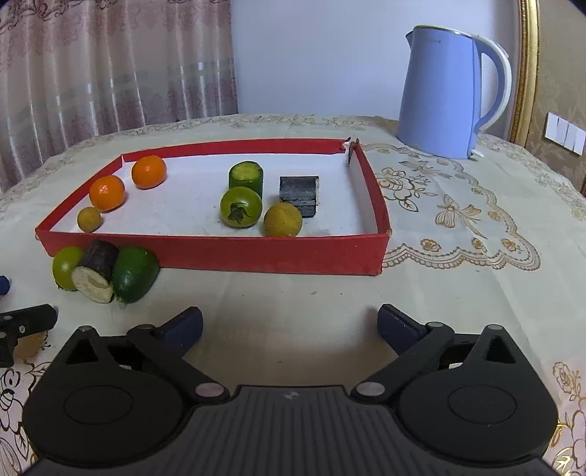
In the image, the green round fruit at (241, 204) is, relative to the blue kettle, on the left.
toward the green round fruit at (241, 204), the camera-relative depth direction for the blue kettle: closer
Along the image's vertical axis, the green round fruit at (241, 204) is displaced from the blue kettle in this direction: down.
